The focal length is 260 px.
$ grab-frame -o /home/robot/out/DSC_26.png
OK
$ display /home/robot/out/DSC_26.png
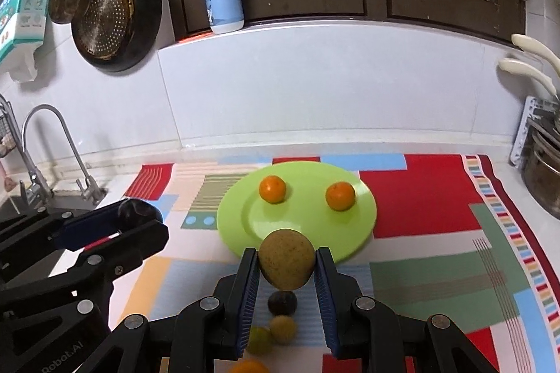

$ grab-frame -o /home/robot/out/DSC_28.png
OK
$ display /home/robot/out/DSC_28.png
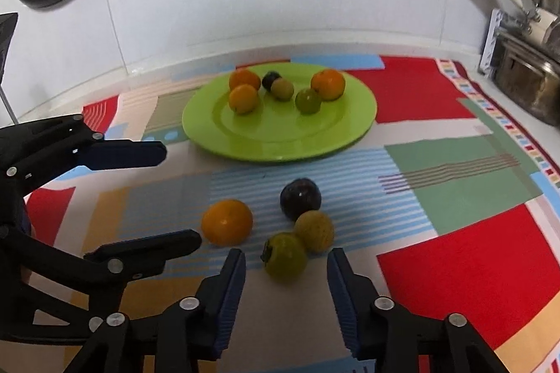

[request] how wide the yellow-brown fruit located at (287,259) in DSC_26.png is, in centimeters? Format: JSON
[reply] {"result_cm": 2.7}
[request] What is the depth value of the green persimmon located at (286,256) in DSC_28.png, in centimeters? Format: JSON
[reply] {"result_cm": 14.3}
